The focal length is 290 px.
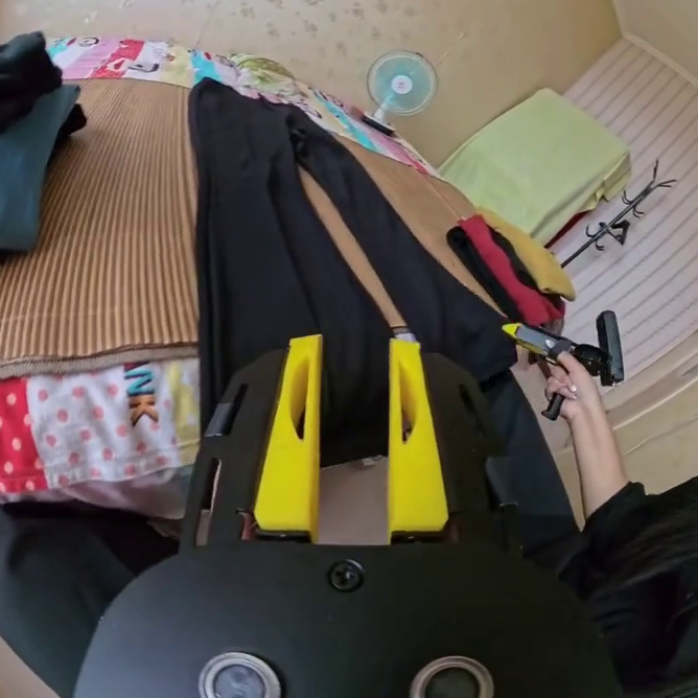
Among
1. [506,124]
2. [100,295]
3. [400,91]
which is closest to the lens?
[100,295]

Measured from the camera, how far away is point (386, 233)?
627 mm

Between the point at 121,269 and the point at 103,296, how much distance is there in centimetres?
4.1

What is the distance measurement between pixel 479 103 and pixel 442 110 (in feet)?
1.186

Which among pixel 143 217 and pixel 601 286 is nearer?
pixel 143 217

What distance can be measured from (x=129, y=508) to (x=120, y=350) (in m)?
0.206

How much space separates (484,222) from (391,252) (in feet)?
1.400

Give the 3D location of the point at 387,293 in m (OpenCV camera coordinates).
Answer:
(0.064, -0.094, 0.488)

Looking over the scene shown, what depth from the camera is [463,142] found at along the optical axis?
6.732ft

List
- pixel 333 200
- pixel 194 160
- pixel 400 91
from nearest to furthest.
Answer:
pixel 194 160
pixel 333 200
pixel 400 91

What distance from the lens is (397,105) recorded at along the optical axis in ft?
4.327

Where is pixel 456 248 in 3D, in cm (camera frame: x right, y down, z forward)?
(32.0, -30.4, 82.0)

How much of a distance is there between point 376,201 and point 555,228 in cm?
199.2

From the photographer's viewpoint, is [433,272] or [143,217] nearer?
[143,217]

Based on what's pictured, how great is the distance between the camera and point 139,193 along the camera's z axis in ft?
1.049

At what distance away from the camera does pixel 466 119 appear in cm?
183.4

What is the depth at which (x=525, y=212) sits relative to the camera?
1835 mm

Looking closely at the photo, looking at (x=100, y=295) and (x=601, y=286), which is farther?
(x=601, y=286)

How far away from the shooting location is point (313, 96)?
120.8 centimetres

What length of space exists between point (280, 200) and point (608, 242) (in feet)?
8.545

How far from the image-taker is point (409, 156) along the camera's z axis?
52.30 inches

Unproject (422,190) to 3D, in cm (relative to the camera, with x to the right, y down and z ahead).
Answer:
(28.2, -61.8, 103.0)

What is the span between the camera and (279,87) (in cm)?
96.3
